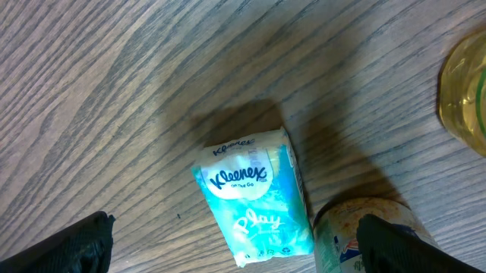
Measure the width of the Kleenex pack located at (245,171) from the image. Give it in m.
0.050 m
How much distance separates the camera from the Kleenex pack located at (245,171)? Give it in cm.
12.5 cm
